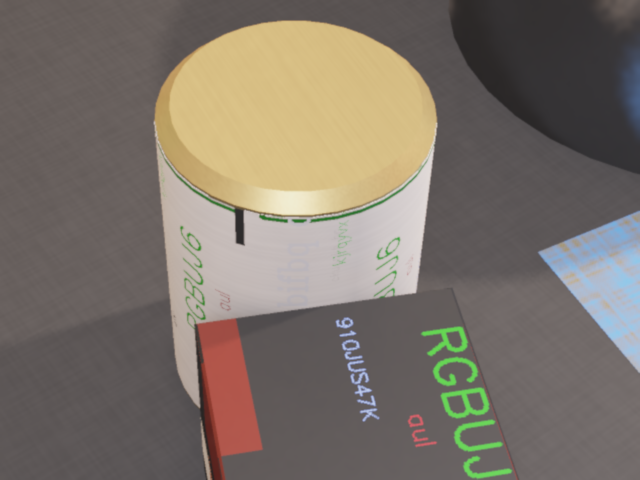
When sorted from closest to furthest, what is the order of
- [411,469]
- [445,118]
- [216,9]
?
1. [411,469]
2. [445,118]
3. [216,9]

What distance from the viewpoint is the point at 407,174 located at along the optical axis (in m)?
0.337

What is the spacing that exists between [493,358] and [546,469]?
0.142 feet

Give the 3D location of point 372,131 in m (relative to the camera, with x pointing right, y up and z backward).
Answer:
(0.013, 0.028, -0.343)

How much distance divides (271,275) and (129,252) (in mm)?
125

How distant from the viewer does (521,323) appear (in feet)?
1.452

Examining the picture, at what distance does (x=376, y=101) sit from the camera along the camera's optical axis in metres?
0.350

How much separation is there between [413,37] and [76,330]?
192mm

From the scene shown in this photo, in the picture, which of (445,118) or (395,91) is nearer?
(395,91)

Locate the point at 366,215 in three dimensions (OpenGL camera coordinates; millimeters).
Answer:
(12, 6, -335)

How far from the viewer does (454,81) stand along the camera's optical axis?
0.523 m

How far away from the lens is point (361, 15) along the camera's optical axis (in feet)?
1.800

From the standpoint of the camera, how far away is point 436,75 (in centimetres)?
52.5

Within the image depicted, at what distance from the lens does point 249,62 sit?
0.359 metres

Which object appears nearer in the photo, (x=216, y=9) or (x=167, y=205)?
(x=167, y=205)

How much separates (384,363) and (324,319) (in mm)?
21

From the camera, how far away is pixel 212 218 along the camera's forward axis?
1.108 ft

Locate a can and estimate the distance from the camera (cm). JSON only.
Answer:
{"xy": [289, 175], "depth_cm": 33.1}
